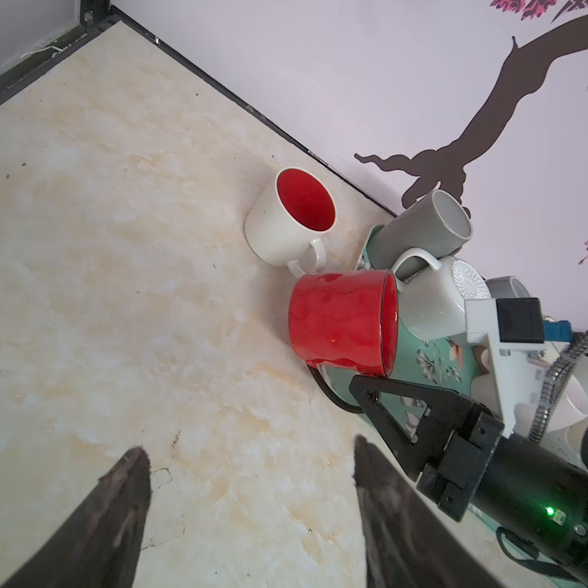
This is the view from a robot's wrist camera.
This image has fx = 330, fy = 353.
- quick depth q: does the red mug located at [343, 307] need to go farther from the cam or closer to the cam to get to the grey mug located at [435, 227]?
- farther
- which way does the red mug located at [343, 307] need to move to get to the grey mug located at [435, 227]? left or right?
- right
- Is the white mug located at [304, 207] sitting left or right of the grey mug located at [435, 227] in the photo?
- left
